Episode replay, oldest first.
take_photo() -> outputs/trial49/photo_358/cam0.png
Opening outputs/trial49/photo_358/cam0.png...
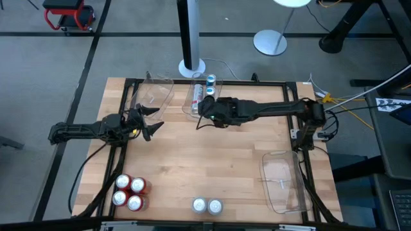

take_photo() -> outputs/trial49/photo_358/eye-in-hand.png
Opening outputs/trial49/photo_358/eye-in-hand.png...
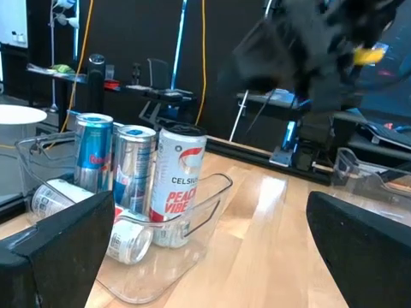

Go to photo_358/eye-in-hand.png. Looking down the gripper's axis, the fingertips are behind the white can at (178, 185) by 0.200 metres.
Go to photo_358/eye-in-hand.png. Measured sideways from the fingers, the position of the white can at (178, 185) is 0.011 metres to the left.
